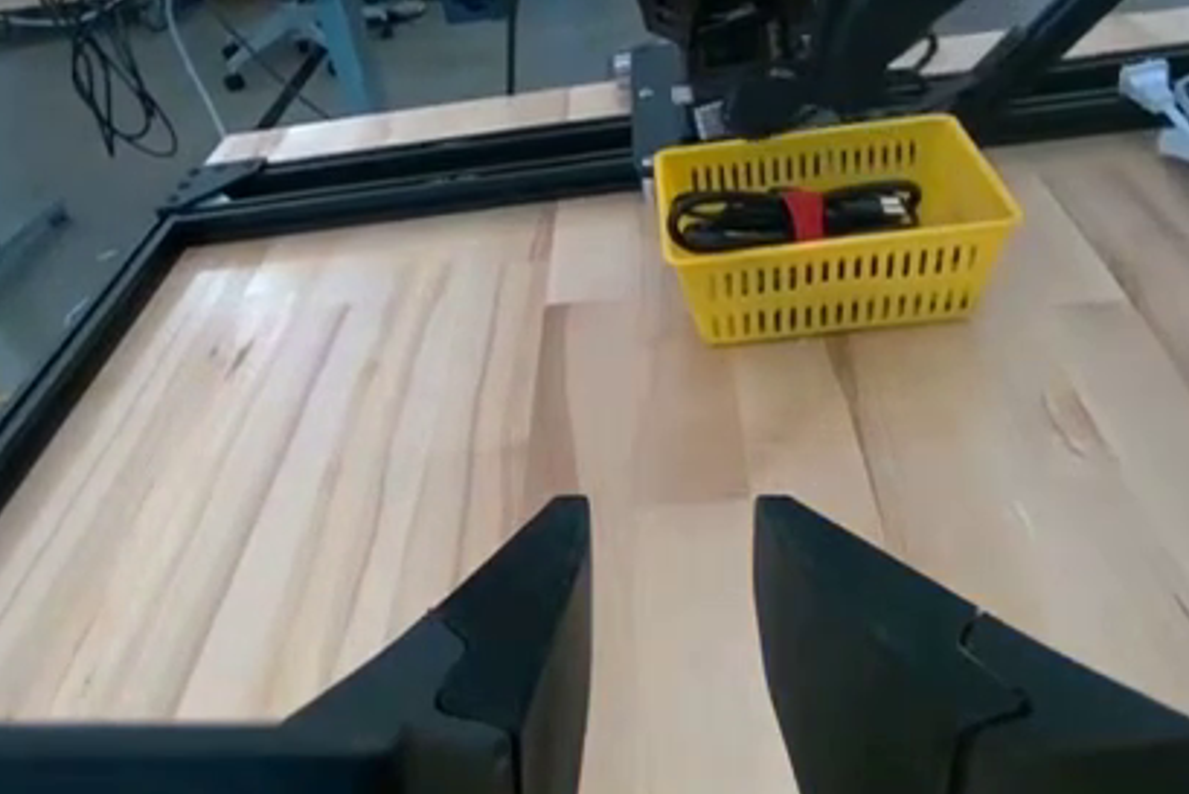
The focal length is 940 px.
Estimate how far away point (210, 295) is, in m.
0.566
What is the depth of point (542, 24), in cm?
347.7
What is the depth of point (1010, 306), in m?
0.440
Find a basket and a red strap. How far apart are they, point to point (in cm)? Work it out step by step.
Basket: pixel (870, 280), depth ~ 41.7 cm
Red strap: pixel (800, 199), depth ~ 43.2 cm
Offset in the image plane ~ 4.8 cm
Depth offset = 43.2 - 41.7 = 1.5 cm
Distance = sqrt(offset in the image plane**2 + depth offset**2) = sqrt(4.8**2 + 1.5**2) = 5.0 cm
